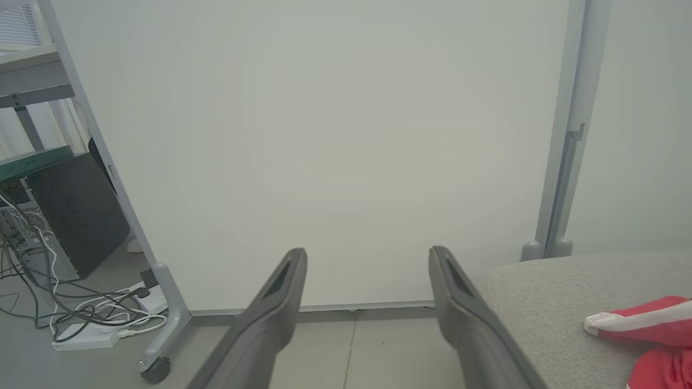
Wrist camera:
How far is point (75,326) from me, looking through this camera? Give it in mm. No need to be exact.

924 millimeters.

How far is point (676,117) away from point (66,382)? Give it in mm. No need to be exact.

1475 millimeters.

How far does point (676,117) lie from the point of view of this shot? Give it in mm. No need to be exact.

530 millimeters.

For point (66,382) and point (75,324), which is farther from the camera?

Point (75,324).

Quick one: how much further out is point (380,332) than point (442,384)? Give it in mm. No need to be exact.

155 millimeters.

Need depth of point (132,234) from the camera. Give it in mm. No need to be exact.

1622 millimeters.

